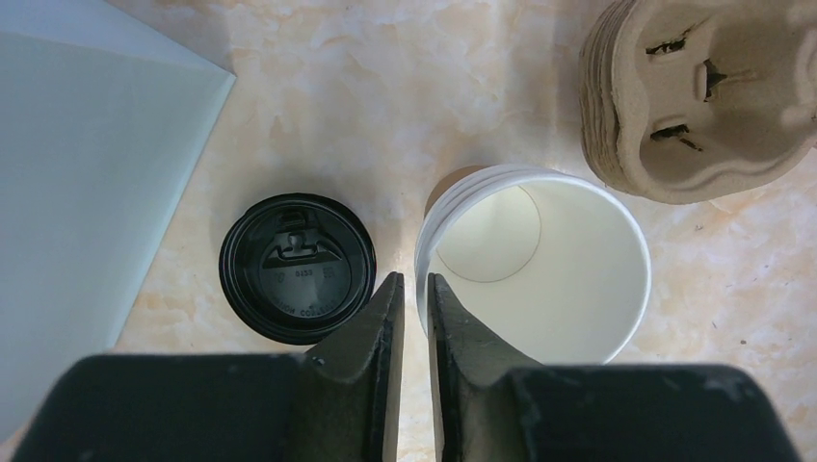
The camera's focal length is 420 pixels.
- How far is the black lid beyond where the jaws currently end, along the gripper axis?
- 7.1cm
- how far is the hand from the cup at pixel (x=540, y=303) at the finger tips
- 7.6cm
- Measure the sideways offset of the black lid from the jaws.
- 7.4cm left
